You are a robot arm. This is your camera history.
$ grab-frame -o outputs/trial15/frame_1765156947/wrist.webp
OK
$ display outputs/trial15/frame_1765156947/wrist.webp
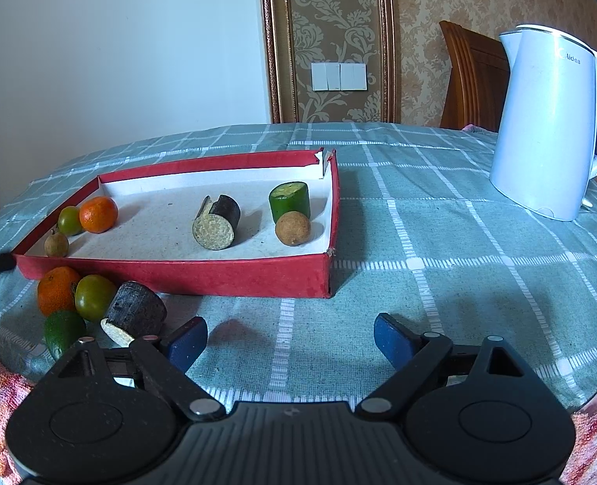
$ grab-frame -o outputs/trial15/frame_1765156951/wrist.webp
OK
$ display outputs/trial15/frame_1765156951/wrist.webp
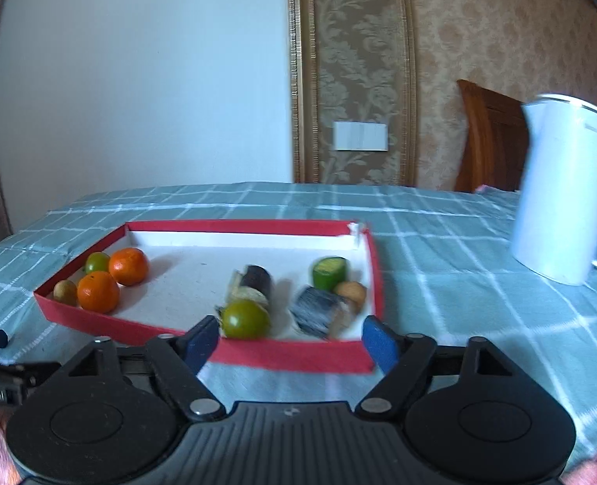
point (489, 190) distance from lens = 847 millimetres.
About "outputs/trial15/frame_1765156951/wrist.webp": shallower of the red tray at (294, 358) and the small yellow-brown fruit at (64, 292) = The red tray.
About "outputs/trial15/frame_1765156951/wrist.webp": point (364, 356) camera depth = 165 millimetres.
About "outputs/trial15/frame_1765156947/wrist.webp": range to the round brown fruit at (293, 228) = 214 millimetres.
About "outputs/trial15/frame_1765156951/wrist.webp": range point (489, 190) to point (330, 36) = 721 millimetres.
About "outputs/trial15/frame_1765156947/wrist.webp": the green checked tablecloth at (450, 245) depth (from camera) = 220 millimetres.
